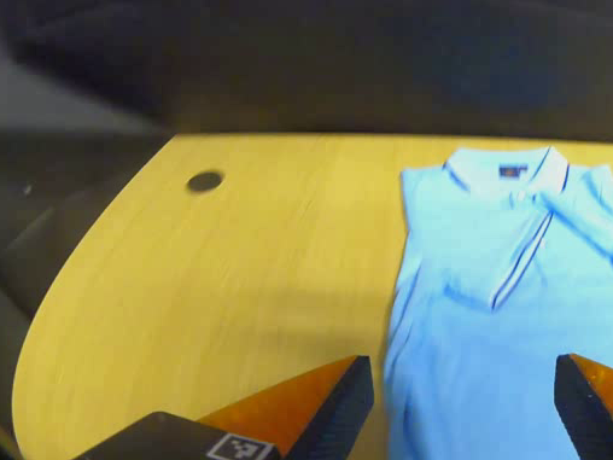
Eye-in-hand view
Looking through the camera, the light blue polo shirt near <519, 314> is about 28.1 cm away.
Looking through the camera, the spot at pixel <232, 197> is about 48.9 cm away.
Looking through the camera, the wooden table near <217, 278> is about 38.2 cm away.
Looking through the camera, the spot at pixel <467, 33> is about 36.9 cm away.
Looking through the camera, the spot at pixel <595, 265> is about 29.4 cm away.
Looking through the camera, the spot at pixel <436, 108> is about 48.7 cm away.
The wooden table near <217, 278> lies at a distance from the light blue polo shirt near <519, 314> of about 28.0 cm.
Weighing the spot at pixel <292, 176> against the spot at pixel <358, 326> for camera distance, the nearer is the spot at pixel <358, 326>.
